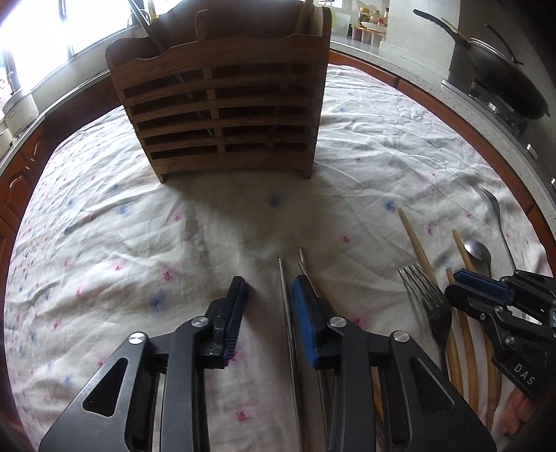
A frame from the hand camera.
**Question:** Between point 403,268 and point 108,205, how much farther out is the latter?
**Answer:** Point 108,205 is 3.8 cm farther back.

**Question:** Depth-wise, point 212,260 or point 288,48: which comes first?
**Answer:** Point 288,48 is nearer.

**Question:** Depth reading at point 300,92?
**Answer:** Somewhere near 11.8 cm.

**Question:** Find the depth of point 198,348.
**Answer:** I'd say 6.8 cm.

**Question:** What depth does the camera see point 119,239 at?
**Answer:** Its depth is about 14.5 cm.

